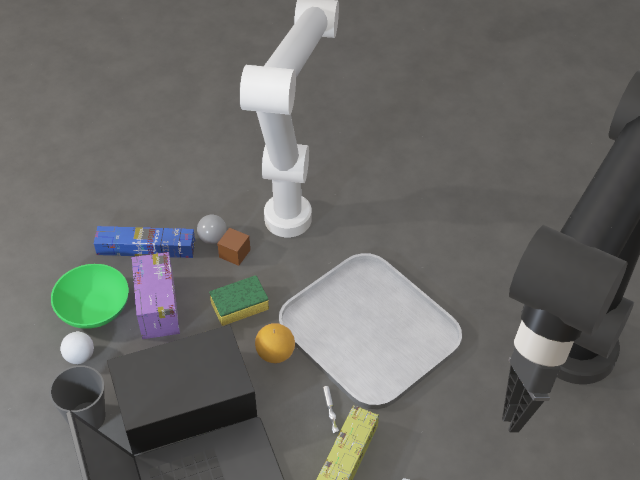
**How far from the tray near (370, 330) is the block near (234, 246)? Measure in meters. Number only.**
0.30

**How far from the spot at pixel (558, 205) is the box near (155, 295)? Measure in meters. Number only.**
0.82

**How far from the spot at pixel (494, 404) is the spot at pixel (631, 255)? Measure in meters. Number only.**
0.36

**How far from the spot at pixel (435, 73) is the spot at pixel (114, 310)? Measure in meters. Number only.**
0.91

**How far from the spot at pixel (215, 305) is the spot at pixel (345, 269)? Measure in meters. Number only.**
0.26

